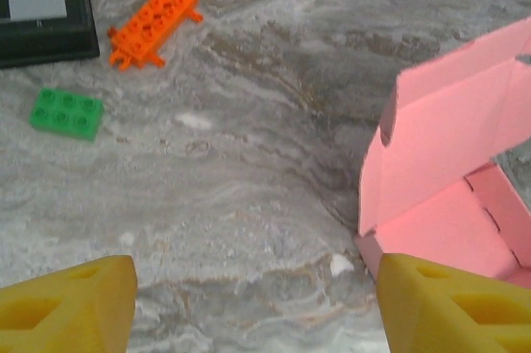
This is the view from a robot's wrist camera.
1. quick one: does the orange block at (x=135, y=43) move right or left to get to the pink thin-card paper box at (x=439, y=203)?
Right.
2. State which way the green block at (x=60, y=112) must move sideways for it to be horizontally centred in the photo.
Right.
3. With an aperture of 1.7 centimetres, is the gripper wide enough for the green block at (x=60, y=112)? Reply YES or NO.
NO.
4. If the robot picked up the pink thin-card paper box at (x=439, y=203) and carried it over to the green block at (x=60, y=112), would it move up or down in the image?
Up.
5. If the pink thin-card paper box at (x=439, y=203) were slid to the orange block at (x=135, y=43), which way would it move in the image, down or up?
Up.
